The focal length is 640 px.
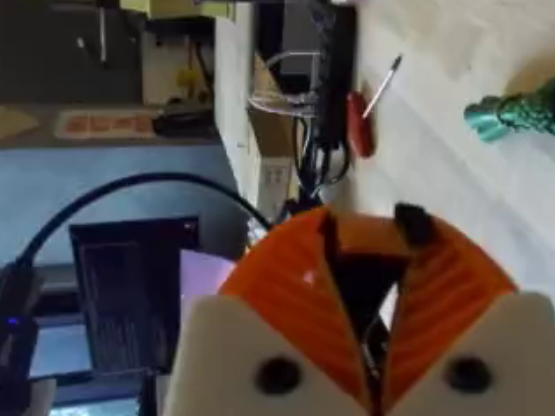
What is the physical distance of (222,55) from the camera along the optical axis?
3021mm

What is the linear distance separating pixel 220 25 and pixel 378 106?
2582mm

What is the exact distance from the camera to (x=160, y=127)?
12.517ft

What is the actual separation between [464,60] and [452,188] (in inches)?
3.72

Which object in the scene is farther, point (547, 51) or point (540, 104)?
point (547, 51)

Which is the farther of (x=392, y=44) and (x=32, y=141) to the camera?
(x=32, y=141)

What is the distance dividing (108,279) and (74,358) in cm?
136.1

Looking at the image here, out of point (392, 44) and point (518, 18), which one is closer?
point (518, 18)

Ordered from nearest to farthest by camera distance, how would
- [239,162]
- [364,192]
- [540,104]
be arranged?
[540,104] → [364,192] → [239,162]

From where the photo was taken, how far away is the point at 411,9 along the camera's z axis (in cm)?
53.7

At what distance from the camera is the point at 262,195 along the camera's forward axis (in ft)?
5.414

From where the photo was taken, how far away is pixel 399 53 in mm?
564

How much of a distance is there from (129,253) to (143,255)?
45 mm

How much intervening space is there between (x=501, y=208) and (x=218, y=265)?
1.697 m

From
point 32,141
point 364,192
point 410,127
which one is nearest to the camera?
point 410,127

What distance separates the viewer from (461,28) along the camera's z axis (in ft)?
1.492

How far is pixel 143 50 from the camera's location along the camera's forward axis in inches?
220.50

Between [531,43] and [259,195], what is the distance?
1293mm

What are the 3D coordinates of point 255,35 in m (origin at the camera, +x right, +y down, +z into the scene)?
(-0.071, -0.593, 2.240)

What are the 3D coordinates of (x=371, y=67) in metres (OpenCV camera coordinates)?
(0.094, -0.140, 0.634)

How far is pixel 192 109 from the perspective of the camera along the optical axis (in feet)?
13.488

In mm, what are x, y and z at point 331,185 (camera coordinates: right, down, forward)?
(65, -27, 768)

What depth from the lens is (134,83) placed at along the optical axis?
5044 millimetres
